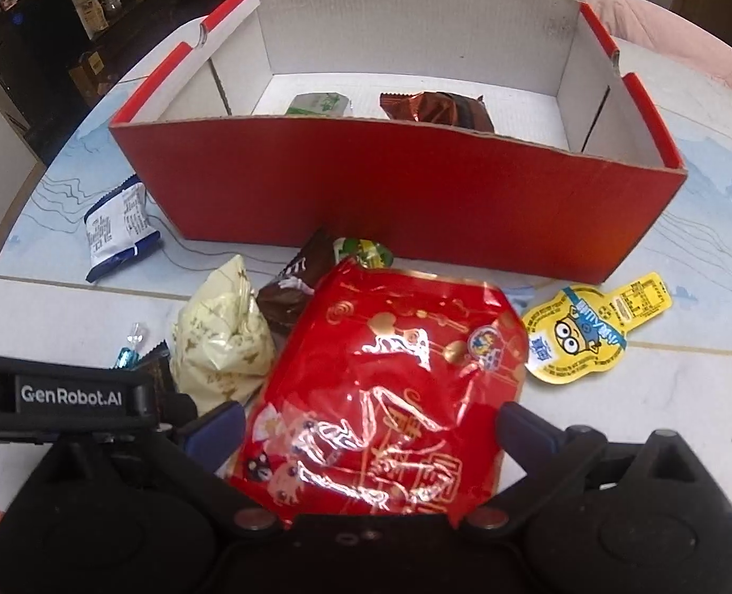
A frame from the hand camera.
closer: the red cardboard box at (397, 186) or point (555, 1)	The red cardboard box at (397, 186).
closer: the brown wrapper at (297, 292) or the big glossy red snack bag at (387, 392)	The big glossy red snack bag.
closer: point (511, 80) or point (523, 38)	Point (523, 38).
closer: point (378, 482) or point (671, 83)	Point (378, 482).
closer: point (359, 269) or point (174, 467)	Point (174, 467).
